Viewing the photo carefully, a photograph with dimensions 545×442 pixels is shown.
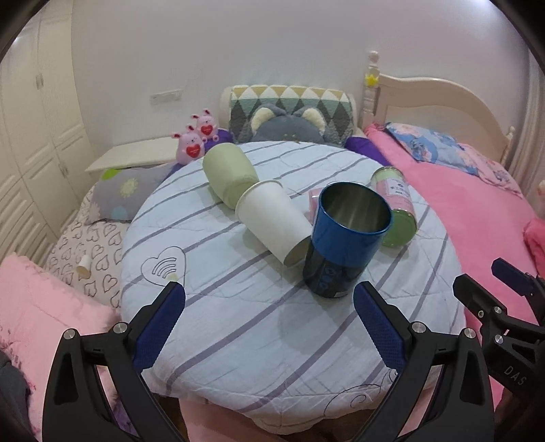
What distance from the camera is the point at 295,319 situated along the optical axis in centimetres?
19.8

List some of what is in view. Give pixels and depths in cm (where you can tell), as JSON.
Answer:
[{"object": "blue metal cup", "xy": [344, 238], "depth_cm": 15.1}, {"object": "white paper cup", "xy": [273, 221], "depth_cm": 23.2}, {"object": "cushion", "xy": [290, 109], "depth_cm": 97.1}, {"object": "white wardrobe", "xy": [31, 143]}, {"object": "pale green cup", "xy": [230, 175], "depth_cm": 29.7}, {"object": "round table", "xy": [221, 323], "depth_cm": 19.2}]

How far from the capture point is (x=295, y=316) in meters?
0.201

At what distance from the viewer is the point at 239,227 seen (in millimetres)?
296

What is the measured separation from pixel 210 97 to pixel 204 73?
171mm

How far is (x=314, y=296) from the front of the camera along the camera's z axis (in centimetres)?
21.7

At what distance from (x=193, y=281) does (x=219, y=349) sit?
8.7cm

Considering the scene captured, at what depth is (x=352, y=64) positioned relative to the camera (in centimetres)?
90.0

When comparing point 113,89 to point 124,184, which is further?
point 113,89

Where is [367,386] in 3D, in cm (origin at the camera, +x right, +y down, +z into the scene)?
(9.5, 15.6, 13.7)

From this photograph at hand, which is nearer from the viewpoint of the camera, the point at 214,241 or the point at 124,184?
the point at 214,241

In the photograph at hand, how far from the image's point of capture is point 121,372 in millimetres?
41

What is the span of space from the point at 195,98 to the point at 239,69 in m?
0.349

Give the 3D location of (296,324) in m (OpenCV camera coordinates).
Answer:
(0.028, 0.102, 0.193)

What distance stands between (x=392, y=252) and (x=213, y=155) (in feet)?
1.030

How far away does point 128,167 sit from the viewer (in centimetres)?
106.3

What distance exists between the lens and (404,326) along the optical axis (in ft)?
0.214

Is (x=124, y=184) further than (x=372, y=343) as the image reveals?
Yes
